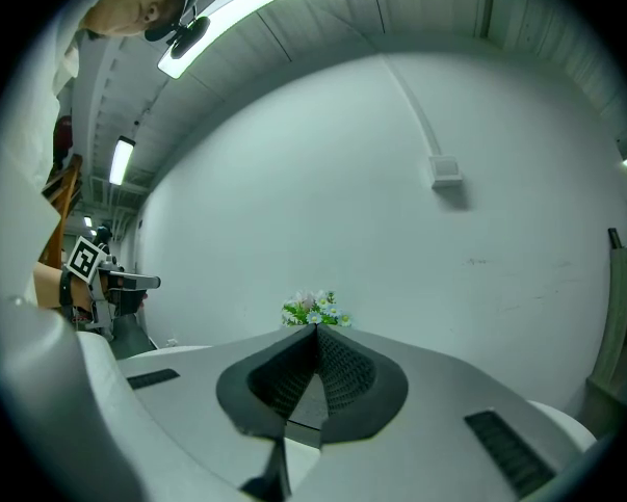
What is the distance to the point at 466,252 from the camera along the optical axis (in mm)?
330

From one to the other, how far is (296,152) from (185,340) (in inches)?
55.34

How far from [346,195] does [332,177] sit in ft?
0.30

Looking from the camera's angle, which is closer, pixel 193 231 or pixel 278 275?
pixel 278 275

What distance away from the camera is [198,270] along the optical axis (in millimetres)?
820

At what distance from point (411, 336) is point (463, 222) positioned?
1.173ft

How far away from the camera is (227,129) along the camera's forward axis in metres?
0.88

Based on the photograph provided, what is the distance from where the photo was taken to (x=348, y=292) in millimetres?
459

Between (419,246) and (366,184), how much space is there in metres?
0.25

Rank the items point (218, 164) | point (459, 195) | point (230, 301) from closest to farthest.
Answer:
point (459, 195)
point (230, 301)
point (218, 164)

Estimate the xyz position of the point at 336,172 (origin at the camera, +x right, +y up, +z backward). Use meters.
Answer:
(0.078, 0.276, -0.511)

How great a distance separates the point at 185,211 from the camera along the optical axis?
0.98 m

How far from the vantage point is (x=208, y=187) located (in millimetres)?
853

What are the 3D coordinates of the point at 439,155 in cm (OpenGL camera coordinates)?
(36.4, 28.1, -33.9)

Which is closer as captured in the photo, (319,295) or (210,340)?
(319,295)

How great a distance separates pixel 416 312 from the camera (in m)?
0.37

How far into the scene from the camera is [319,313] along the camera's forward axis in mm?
349

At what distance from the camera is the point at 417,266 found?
15.19 inches

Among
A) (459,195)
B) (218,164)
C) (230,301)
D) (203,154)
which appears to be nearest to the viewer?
(459,195)

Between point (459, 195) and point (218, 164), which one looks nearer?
point (459, 195)

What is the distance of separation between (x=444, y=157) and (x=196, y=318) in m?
1.39

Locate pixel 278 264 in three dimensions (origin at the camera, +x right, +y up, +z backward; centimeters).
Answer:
(-13.1, -5.0, -57.3)

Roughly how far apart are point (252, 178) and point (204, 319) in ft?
2.69
